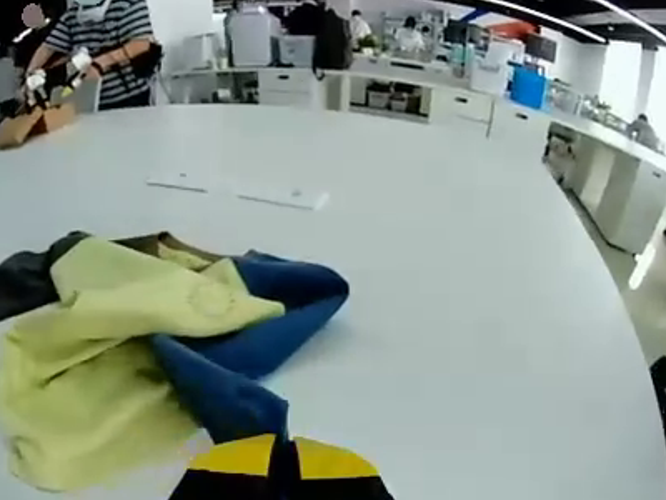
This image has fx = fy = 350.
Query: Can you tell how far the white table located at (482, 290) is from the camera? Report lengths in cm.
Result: About 35 cm
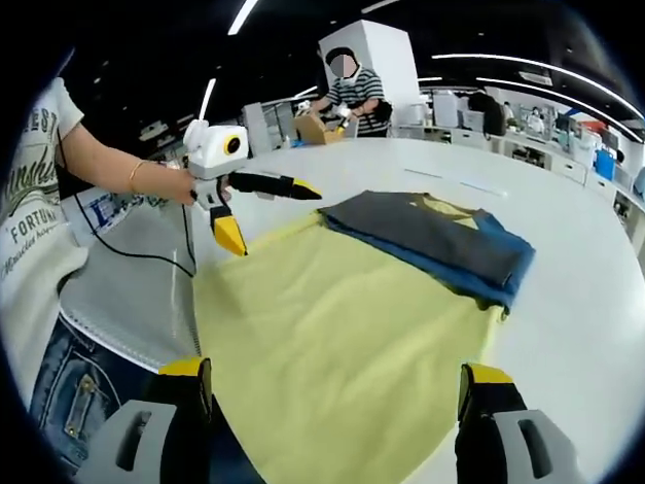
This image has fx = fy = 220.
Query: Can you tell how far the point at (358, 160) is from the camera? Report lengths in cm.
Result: About 76 cm
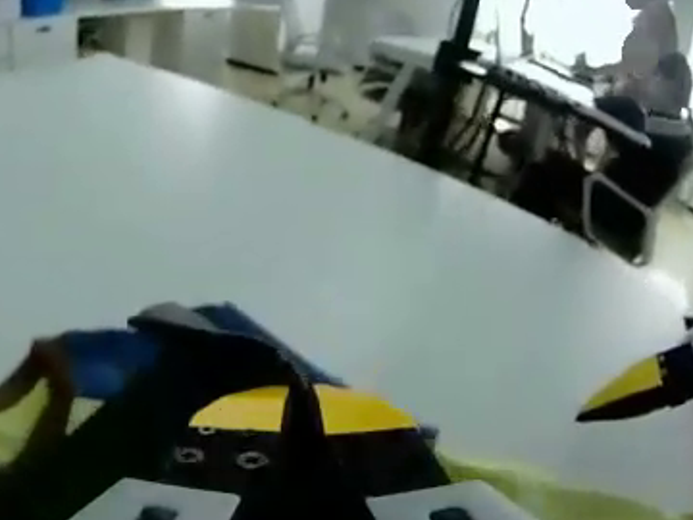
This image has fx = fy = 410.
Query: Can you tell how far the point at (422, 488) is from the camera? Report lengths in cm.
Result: About 7 cm
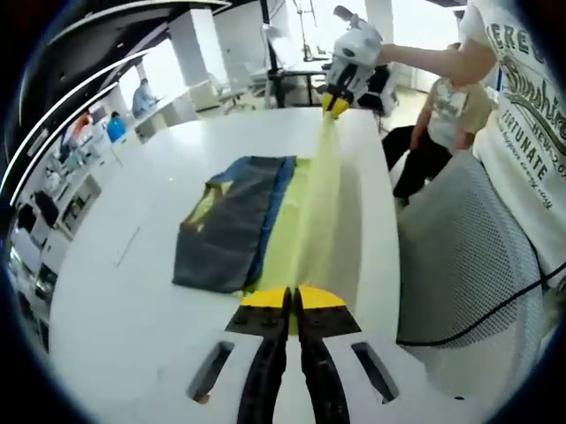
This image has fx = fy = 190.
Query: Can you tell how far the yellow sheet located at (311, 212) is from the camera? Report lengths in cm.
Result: About 16 cm
